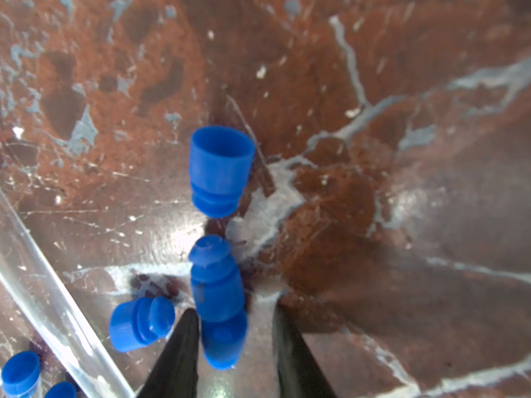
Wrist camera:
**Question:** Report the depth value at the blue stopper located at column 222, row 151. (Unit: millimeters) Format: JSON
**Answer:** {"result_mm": 64}

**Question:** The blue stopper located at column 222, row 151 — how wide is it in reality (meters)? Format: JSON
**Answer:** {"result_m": 0.014}

